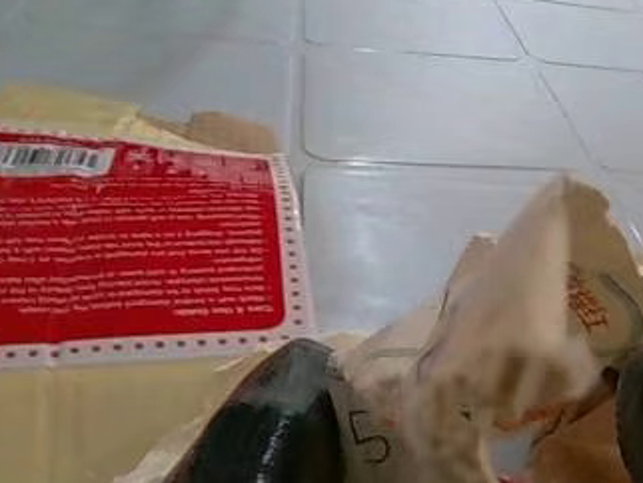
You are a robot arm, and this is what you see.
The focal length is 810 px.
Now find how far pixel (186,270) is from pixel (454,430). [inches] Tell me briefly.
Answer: Looks like 4.3 in.
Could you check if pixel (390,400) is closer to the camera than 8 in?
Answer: yes
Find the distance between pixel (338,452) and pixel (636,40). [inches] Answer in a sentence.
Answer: I'd say 17.0 in.
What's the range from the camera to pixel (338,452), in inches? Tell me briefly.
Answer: 3.6 in.
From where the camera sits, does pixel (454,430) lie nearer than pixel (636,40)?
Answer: yes
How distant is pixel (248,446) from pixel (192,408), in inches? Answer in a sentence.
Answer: I'd say 2.9 in.
